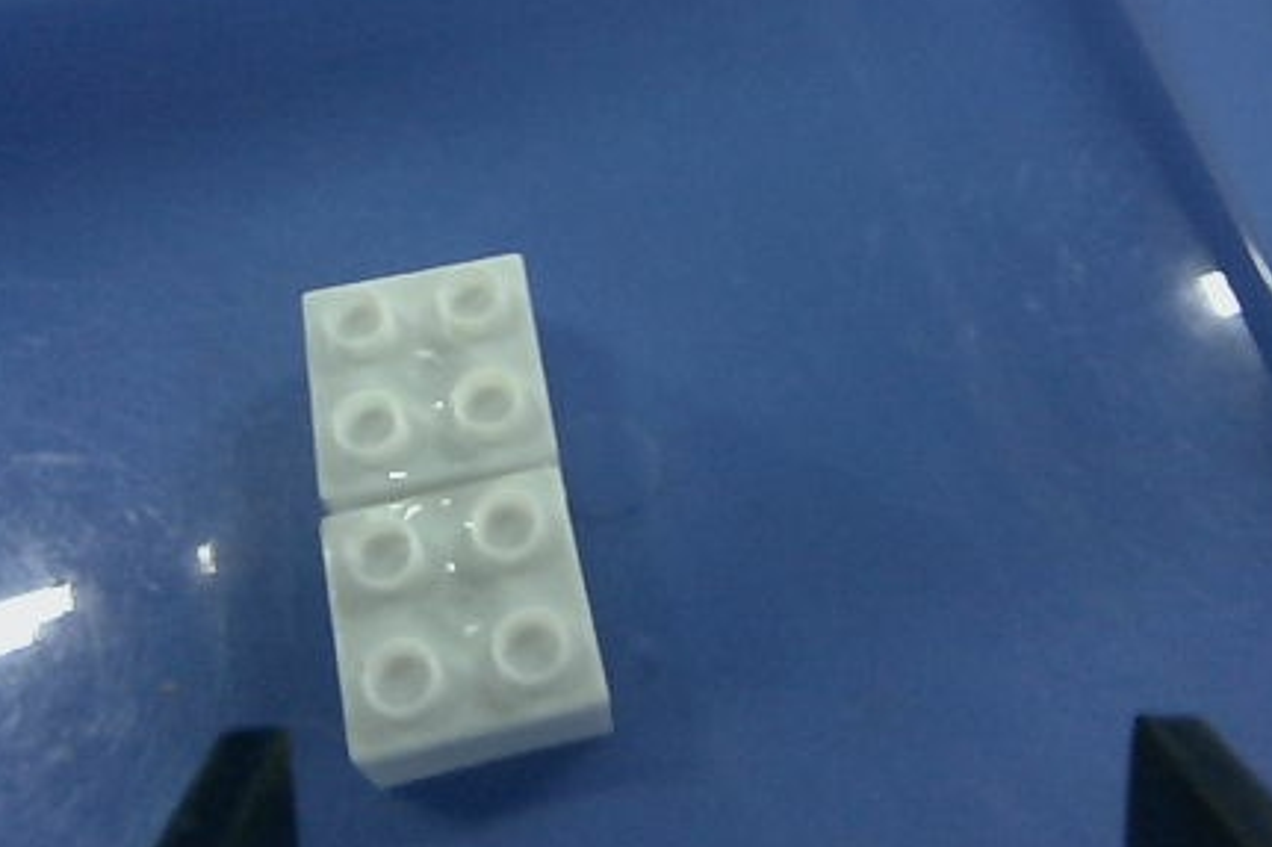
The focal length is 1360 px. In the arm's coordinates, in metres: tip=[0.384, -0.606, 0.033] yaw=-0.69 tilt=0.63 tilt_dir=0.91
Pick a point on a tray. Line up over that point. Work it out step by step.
Tray: at (1019, 216)
Where the gripper would land: (700, 803)
Offset right in the picture ~ 0.056 m
Offset up in the picture ~ 0.089 m
Picture right, in the arm's axes = (cos(yaw), sin(yaw)) = (cos(-0.69), sin(-0.69)) = (0.771, -0.637)
Picture up, in the arm's axes = (-sin(yaw), cos(yaw)) = (0.637, 0.771)
Move = offset right * picture right + offset up * picture up = 0.056 * (0.771, -0.637) + 0.089 * (0.637, 0.771) = (0.100, 0.033) m
New position = tip + move = (0.384, -0.606) + (0.100, 0.033) = (0.484, -0.573) m
Distance to move = sqrt(0.100**2 + 0.033**2) = 0.105 m
Already lined up (within 0.02 m)? 0.105 >= 0.02, so no
